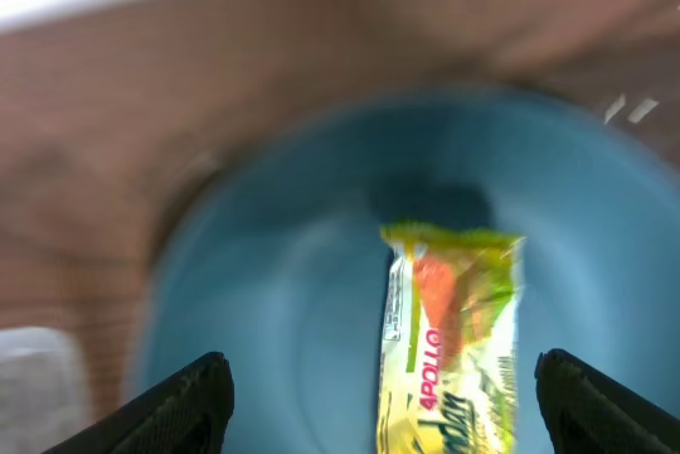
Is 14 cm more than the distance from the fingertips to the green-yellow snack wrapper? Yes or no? Yes
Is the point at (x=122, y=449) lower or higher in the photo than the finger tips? Lower
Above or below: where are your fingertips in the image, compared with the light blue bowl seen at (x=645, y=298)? Below
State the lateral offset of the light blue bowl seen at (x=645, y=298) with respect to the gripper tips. 9.7 cm to the right
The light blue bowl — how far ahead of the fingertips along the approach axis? 5.2 cm
